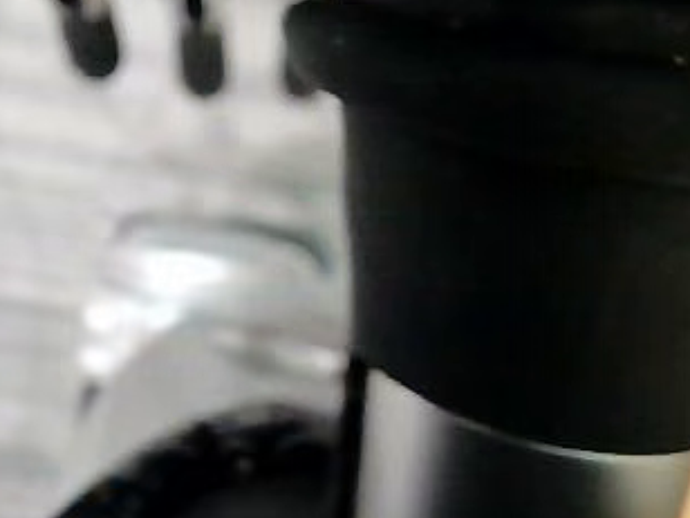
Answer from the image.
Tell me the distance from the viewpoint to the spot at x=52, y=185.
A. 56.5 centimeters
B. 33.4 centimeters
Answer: A
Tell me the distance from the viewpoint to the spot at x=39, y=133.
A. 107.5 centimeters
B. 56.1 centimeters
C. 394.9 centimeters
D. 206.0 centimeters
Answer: B
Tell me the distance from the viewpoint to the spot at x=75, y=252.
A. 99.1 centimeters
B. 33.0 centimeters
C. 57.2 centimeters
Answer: C
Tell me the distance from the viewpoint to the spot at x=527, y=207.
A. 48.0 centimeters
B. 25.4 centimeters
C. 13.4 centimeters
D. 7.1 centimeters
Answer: D
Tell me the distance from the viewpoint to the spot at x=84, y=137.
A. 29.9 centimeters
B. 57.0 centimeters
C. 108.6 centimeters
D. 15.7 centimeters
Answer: B
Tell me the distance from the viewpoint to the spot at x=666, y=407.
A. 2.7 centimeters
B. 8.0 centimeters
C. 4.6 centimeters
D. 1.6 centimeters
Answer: B
